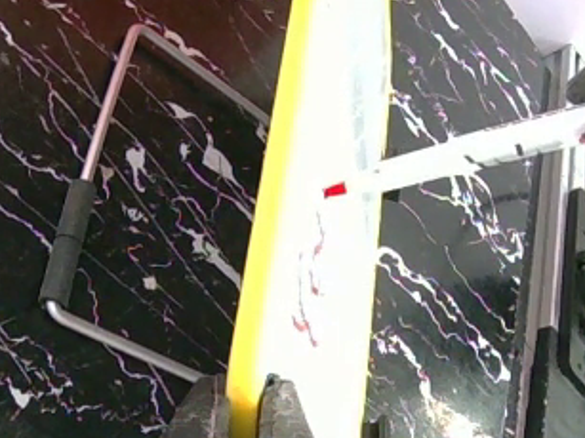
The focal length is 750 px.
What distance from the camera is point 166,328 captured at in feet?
0.986

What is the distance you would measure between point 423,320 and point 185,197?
0.178 metres

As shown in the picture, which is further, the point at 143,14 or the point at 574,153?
the point at 574,153

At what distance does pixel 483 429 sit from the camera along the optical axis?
1.467 feet

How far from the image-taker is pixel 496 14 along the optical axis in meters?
0.691

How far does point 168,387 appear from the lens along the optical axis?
290mm

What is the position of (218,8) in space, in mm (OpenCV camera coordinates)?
(-40, -109, 402)

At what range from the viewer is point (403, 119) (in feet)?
1.590

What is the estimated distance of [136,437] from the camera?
271 millimetres

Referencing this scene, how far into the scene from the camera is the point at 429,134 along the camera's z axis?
525 millimetres

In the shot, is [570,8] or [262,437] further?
[570,8]

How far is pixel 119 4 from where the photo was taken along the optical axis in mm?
349

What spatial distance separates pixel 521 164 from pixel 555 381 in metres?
0.187

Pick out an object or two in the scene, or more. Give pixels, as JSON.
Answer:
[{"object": "wire bracket", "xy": [71, 235]}]

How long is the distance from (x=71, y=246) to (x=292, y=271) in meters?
0.151

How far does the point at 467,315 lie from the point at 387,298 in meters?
0.086

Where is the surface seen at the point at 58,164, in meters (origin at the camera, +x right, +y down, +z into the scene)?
(-0.092, -0.021, 0.291)

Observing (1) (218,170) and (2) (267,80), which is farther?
(2) (267,80)
